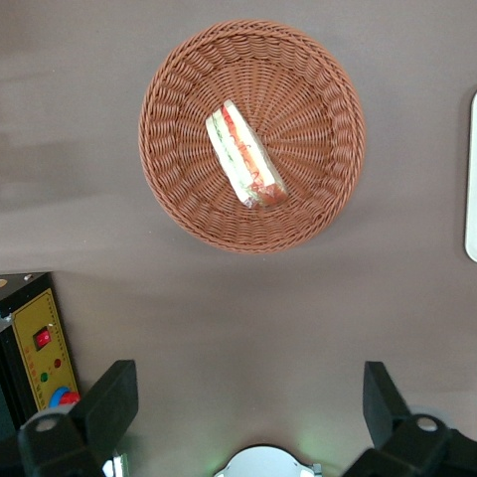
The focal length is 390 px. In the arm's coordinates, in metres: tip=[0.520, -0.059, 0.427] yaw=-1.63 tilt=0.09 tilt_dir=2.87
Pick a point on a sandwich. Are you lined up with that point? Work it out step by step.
Sandwich: pixel (244, 159)
Going straight down, the gripper lands at: (277, 207)
Error right in the image: about -0.035 m
Error up in the image: about 0.074 m
Image right, in the arm's axes = (cos(yaw), sin(yaw)) = (cos(-1.63), sin(-1.63)) = (-0.059, -0.998)
Image up, in the arm's axes = (-sin(yaw), cos(yaw)) = (0.998, -0.059)
Move = error right * image right + error up * image up = -0.035 * (-0.059, -0.998) + 0.074 * (0.998, -0.059) = (0.076, 0.031) m
Target = tip + move = (0.520, -0.059) + (0.076, 0.031) = (0.596, -0.028) m
Distance to move = sqrt(0.076^2 + 0.031^2) = 0.082 m
Lined up (within 0.02 m)? 0.082 >= 0.02, so no
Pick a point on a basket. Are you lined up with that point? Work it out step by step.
Basket: pixel (309, 89)
Going straight down, the gripper lands at: (277, 207)
Error right in the image: about 0.046 m
Error up in the image: about 0.162 m
Image right, in the arm's axes = (cos(yaw), sin(yaw)) = (cos(-1.63), sin(-1.63)) = (-0.059, -0.998)
Image up, in the arm's axes = (-sin(yaw), cos(yaw)) = (0.998, -0.059)
Move = error right * image right + error up * image up = 0.046 * (-0.059, -0.998) + 0.162 * (0.998, -0.059) = (0.159, -0.055) m
Target = tip + move = (0.520, -0.059) + (0.159, -0.055) = (0.679, -0.114) m
Distance to move = sqrt(0.159^2 + (-0.055)^2) = 0.168 m
Lined up (within 0.02 m)? 0.168 >= 0.02, so no
